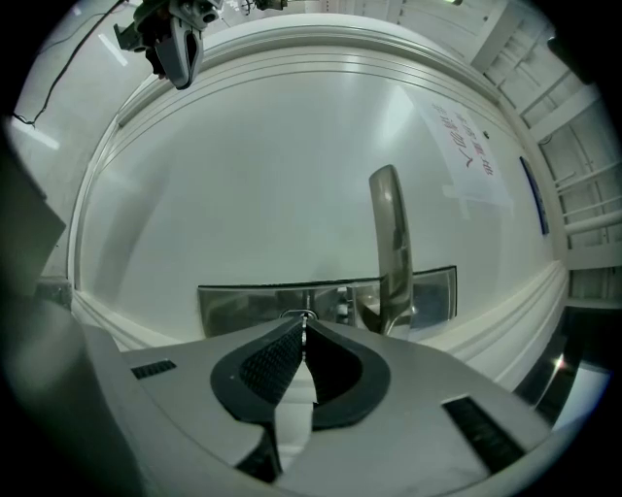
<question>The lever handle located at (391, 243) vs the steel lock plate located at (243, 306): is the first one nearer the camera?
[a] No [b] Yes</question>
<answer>[b]</answer>
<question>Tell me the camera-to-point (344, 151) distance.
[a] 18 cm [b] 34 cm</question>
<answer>[a]</answer>
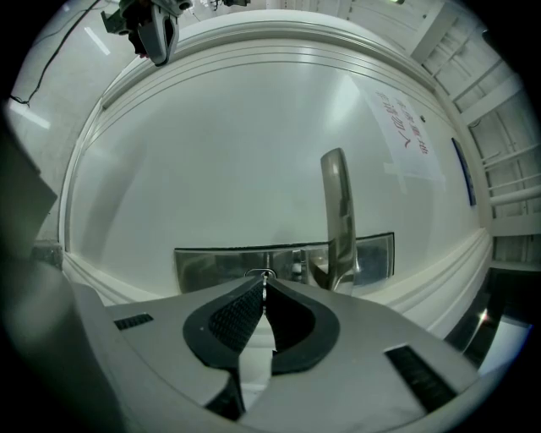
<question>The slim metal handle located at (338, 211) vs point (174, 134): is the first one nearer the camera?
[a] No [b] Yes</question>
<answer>[b]</answer>
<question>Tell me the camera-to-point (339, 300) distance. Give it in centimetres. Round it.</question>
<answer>6 cm</answer>
